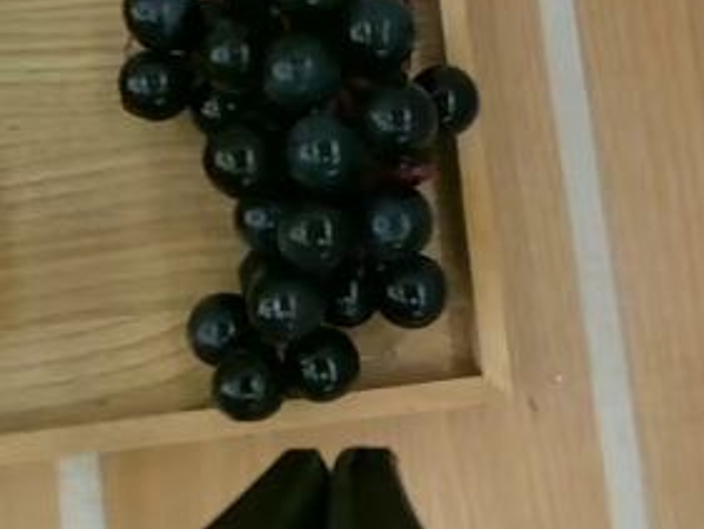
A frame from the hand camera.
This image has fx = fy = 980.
At what distance from the camera does the point at (349,364) appear? Give it in m. Number only.
Answer: 0.271
Give the pixel coordinates of any grapes. (Use skip if it's out of view.)
Answer: (296,164)
Work out how far the point at (595,139) is from the point at (219,214). Give it in m. Number only.
Answer: 0.124
